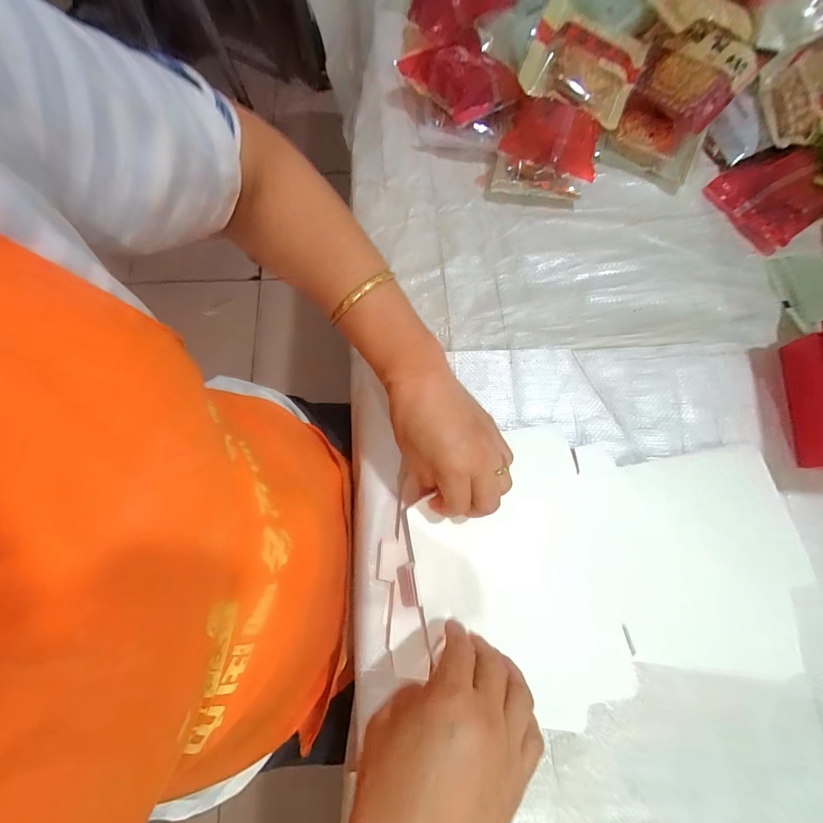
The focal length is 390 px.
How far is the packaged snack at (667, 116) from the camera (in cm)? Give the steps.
Edge pixels: (719, 24), (644, 178)
Physical size: about 19.8 cm
Apparent size = sqrt((719 - 644)^2 + (178 - 24)^2) = 171 px
Distance = focal length * physical size / apparent size = 390 * 19.8 / 171 = 45.2 cm
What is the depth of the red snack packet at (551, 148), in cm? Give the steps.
Edge pixels: (497, 148), (596, 148)
Physical size: about 11.6 cm
Apparent size = 596 - 497 = 99 px
Distance = focal length * physical size / apparent size = 390 * 11.6 / 99 = 45.7 cm
